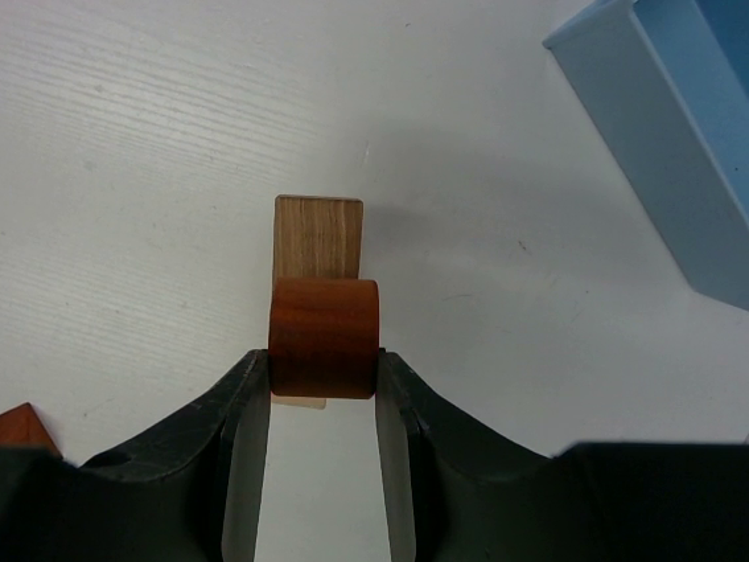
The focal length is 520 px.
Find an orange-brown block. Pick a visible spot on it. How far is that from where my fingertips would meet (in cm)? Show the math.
Where the fingertips would meet: pixel (321, 361), depth ~ 14.9 cm
Orange-brown block: pixel (324, 320), depth ~ 14.3 cm
Ahead = object depth - fingertip depth = 14.3 - 14.9 = -0.6 cm
Right of the fingertips ~ 0.1 cm
Down from the fingertips ~ -1.2 cm
Total distance = sqrt(ahead**2 + right**2 + down**2) = sqrt((-0.6)**2 + 0.1**2 + (-1.2)**2) = 1.3 cm
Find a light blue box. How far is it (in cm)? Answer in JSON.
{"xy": [653, 58], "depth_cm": 20.2}
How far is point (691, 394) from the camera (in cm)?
30.9
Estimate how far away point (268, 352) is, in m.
0.14
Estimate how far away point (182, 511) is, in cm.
6.1
